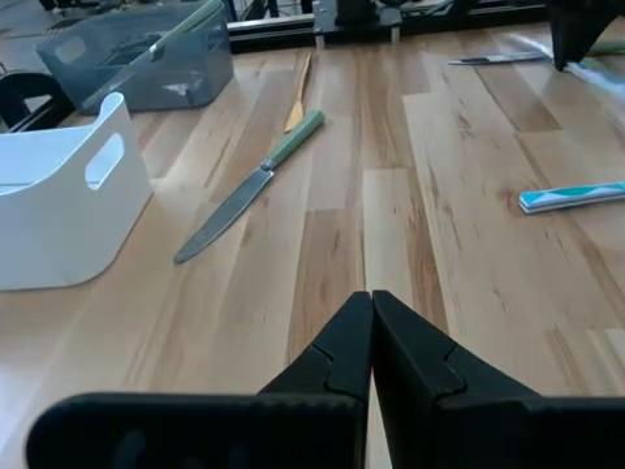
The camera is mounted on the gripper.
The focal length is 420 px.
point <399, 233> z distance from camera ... 10.9 inches
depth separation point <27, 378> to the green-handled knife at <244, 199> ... 3.9 inches
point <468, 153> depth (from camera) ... 13.3 inches
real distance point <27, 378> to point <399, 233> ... 9.0 inches
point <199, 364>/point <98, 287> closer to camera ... point <199, 364>
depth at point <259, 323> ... 9.4 inches
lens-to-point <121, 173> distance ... 12.3 inches
